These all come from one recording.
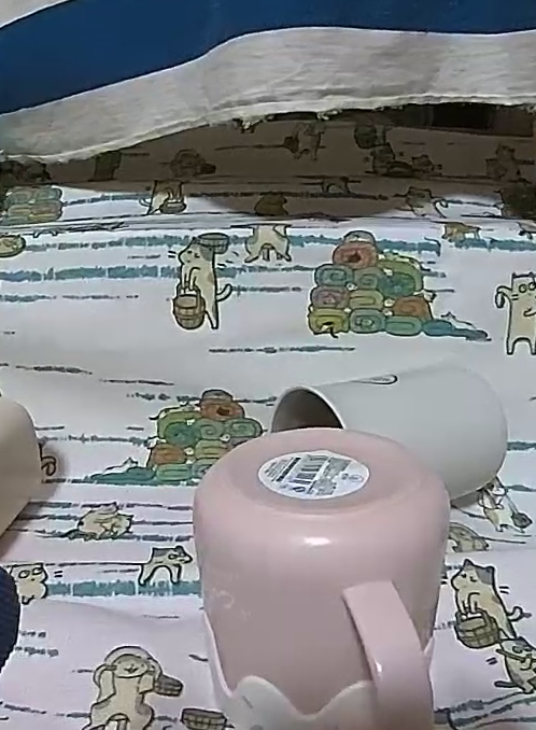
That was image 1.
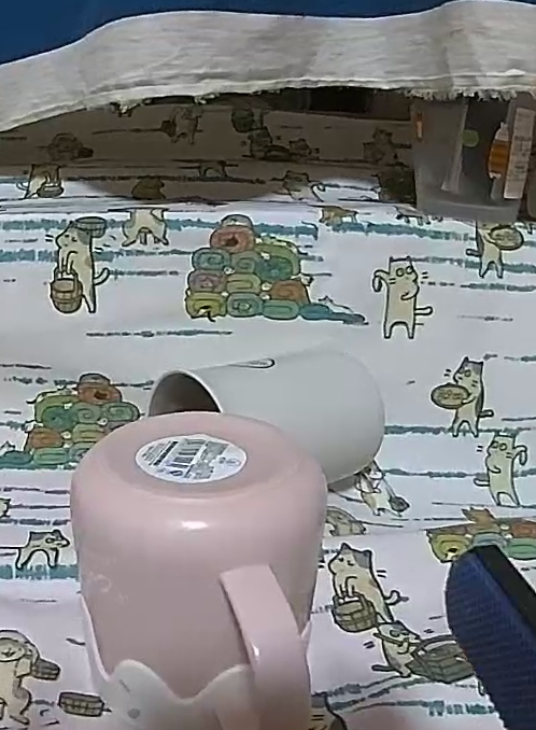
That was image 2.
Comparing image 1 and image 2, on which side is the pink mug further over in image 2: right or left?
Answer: Left.
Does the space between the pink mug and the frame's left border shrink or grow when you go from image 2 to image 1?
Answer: Grow.
